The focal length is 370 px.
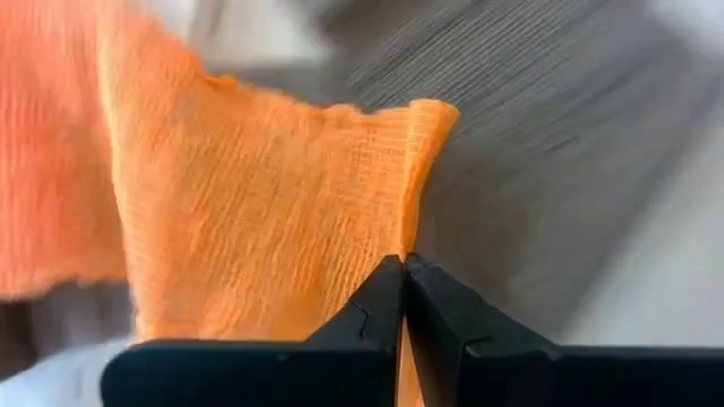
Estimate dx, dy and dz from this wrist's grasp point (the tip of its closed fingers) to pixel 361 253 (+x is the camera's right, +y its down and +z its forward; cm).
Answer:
(-1.1, -0.3, 1.7)

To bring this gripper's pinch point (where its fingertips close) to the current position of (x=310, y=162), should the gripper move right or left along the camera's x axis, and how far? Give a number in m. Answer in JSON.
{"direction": "left", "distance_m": 0.029}

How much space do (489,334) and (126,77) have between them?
0.444 feet

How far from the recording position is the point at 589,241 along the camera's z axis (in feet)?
0.439

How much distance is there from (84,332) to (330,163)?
0.440 feet

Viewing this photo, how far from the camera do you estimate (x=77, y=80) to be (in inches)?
5.22

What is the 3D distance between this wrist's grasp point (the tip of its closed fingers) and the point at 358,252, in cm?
2.1

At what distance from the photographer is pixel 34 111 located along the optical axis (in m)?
0.131

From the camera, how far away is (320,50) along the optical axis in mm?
142

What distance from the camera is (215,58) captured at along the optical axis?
0.485 feet

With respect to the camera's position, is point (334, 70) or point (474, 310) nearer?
point (474, 310)

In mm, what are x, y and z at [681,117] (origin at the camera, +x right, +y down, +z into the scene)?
(113, -32, 129)

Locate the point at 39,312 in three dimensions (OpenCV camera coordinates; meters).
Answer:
(-0.138, 0.045, 0.154)

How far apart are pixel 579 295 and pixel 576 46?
91 millimetres

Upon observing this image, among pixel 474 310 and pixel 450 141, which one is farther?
pixel 450 141

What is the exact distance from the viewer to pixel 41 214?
129 mm

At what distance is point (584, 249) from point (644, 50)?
0.244 ft

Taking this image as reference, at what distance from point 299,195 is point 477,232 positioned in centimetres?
6.8

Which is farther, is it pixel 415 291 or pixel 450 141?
pixel 450 141

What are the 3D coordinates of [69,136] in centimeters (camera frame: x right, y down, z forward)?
(-10.9, -2.6, 13.4)

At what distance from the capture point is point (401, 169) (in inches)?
4.90

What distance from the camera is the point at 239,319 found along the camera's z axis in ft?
0.415

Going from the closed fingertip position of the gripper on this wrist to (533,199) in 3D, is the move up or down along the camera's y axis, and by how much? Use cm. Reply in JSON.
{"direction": "up", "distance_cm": 2.2}

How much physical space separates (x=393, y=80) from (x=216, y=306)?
0.104m

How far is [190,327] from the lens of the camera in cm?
12.6
